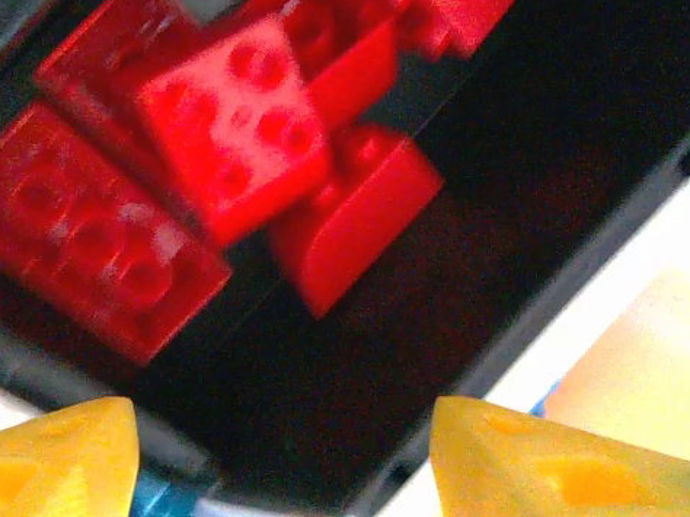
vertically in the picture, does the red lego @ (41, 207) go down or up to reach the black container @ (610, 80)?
up
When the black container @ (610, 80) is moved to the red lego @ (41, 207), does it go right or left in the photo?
left
